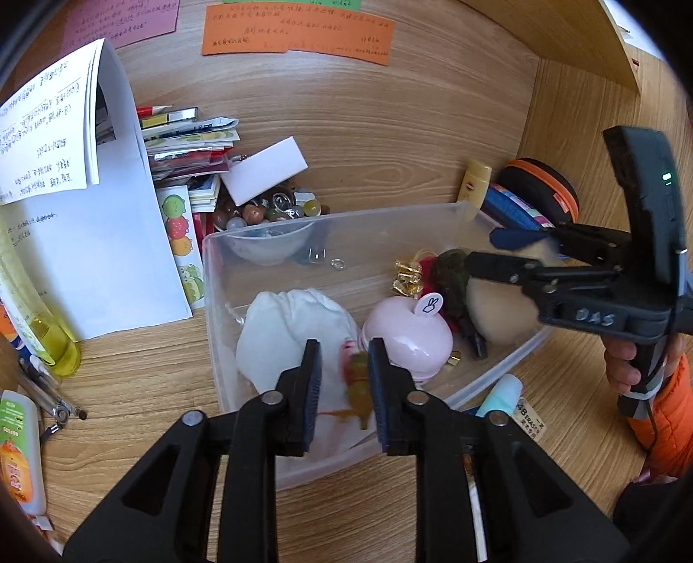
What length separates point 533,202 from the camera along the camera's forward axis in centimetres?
33.4

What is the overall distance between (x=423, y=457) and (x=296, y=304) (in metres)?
0.11

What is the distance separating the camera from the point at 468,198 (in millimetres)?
376

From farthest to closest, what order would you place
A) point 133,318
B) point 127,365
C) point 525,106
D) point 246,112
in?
point 525,106 → point 246,112 → point 133,318 → point 127,365

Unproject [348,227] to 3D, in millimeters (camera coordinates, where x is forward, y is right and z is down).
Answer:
(213, 1, -42)

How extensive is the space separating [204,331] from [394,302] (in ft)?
0.50

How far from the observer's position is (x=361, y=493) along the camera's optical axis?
11.8cm

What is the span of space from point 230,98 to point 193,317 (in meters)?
0.21

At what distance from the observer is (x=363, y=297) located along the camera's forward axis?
0.24 m

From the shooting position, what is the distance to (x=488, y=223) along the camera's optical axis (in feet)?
0.77

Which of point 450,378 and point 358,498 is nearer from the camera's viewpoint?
point 358,498

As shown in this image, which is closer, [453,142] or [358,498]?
[358,498]

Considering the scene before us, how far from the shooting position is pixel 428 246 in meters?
0.28

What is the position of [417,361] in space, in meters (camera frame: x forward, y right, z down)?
(0.151, 0.043, 0.049)

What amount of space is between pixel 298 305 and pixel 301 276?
3.35 inches

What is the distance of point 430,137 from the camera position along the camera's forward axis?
1.063 feet

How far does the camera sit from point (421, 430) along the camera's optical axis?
0.220ft

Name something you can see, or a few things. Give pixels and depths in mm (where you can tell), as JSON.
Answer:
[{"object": "teal tube", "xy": [498, 394], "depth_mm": 152}, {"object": "clear plastic box", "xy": [347, 217]}, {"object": "white pouch", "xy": [282, 329], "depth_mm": 132}, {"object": "pink apple-shaped case", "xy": [407, 338], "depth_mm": 154}, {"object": "red string", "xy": [358, 381]}]
